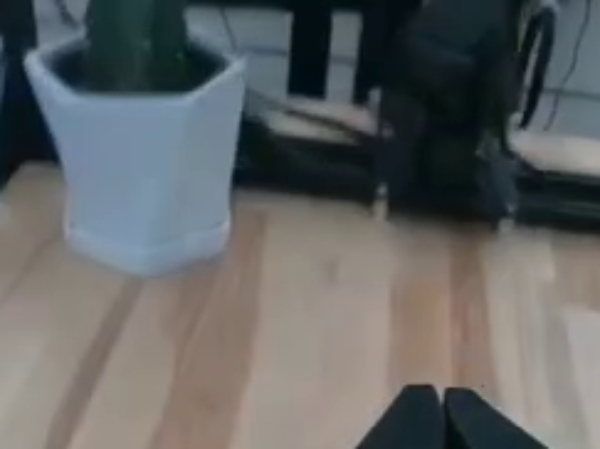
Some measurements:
[INFO] the spot at pixel x=60, y=218 farther than the spot at pixel x=455, y=354 by (cm): 10.1
[INFO] distant one of the spot at pixel x=304, y=129, the spot at pixel x=149, y=168: spot at pixel x=304, y=129
[INFO] the spot at pixel x=379, y=11 depth estimate (cm): 102.4
[INFO] depth at the spot at pixel x=3, y=198 (cm): 66.9
[INFO] Euclidean distance the spot at pixel x=149, y=168 to the spot at pixel x=304, y=129 (cm): 24.3
